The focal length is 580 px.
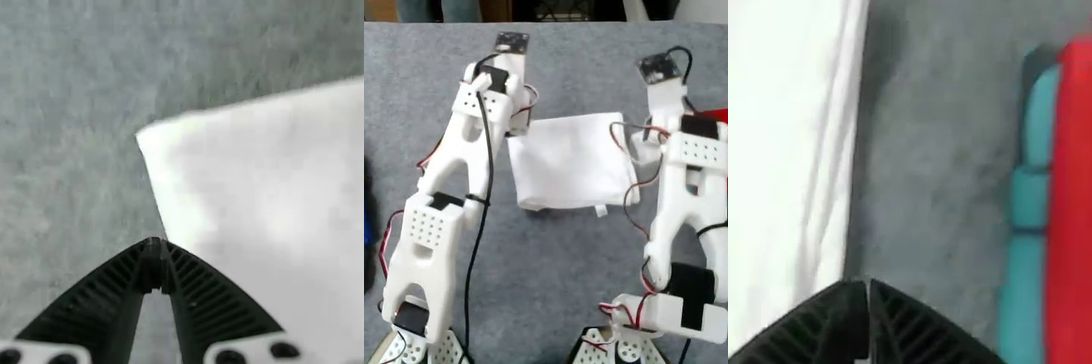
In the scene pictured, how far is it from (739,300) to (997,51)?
0.122 meters

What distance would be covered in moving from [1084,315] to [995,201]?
0.173ft

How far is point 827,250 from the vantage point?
0.188 m

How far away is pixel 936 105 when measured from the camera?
20.0cm

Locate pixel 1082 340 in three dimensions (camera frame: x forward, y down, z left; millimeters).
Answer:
(169, 47, -51)

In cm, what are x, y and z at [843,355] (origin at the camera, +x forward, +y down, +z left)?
(11.6, 3.5, 1.4)

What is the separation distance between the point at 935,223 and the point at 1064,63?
67mm

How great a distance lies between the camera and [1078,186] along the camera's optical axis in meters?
0.172

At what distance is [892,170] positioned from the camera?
19.9 cm

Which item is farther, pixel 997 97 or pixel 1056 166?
pixel 997 97

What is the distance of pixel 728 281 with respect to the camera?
7.53 inches

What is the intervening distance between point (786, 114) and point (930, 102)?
49mm

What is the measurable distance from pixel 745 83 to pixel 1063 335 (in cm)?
12.7

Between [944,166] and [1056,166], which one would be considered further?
[944,166]

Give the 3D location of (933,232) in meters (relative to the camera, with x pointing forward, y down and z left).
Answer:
(0.202, 0.018, -0.008)

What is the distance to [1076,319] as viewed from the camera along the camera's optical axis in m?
0.169

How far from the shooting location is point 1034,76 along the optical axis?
0.627 feet

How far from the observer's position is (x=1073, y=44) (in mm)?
174

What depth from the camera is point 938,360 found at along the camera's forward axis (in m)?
0.104
